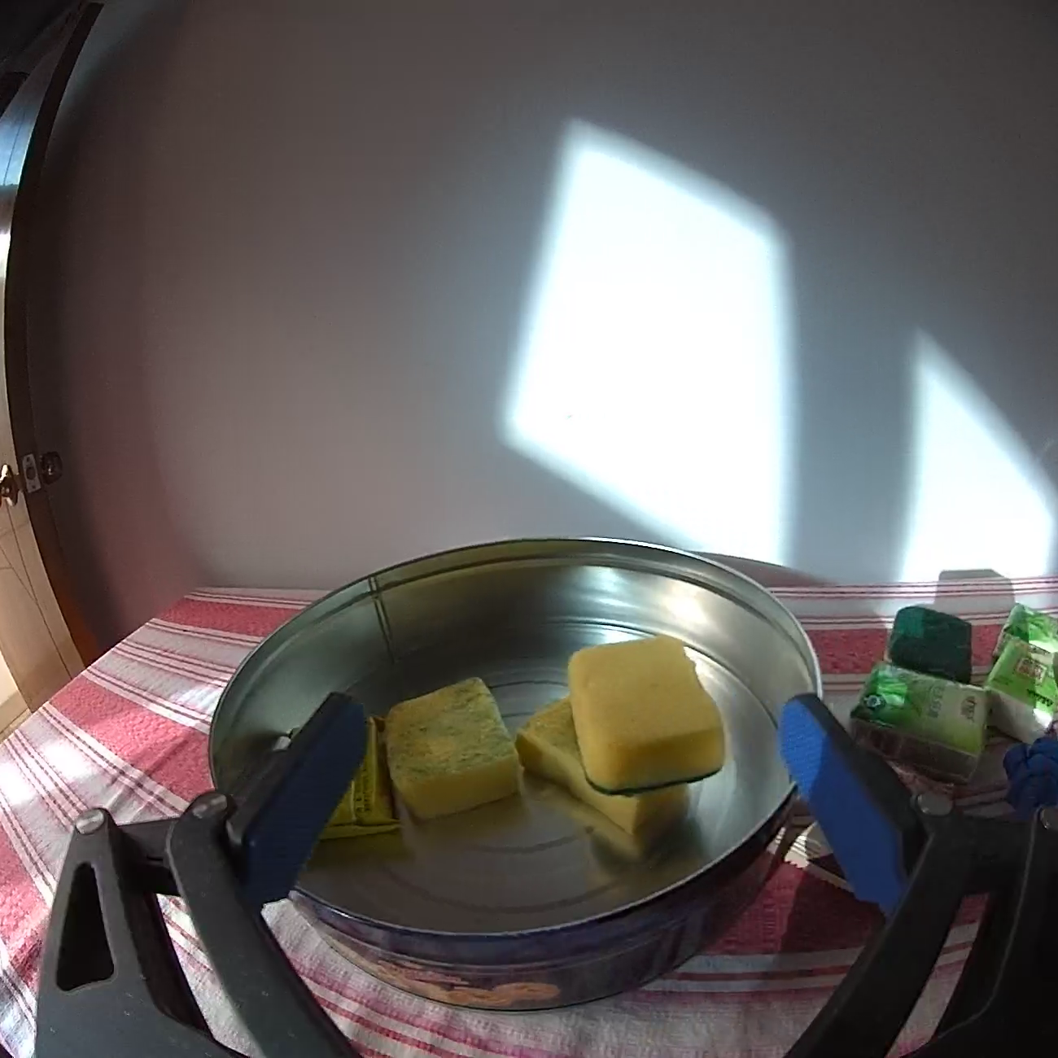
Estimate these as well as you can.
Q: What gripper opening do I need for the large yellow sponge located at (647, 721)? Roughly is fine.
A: 2in
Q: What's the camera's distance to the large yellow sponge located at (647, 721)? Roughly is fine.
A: 6in
